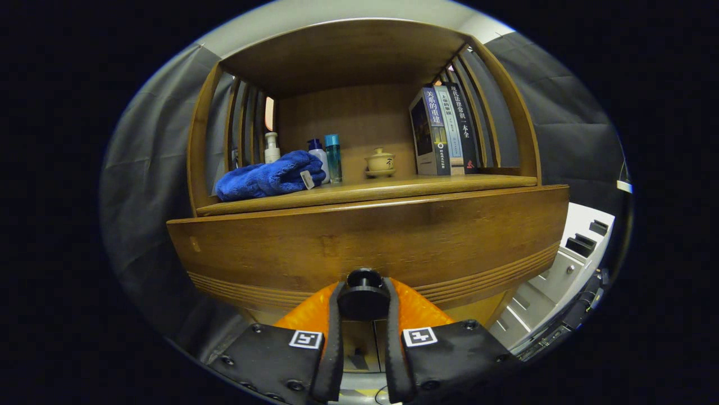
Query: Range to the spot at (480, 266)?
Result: Approximately 0.165 metres
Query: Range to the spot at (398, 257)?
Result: Approximately 0.164 metres
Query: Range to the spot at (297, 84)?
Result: Approximately 0.417 metres
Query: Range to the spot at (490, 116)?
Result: Approximately 0.264 metres
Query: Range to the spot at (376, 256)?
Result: Approximately 0.164 metres
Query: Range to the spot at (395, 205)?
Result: Approximately 0.156 metres
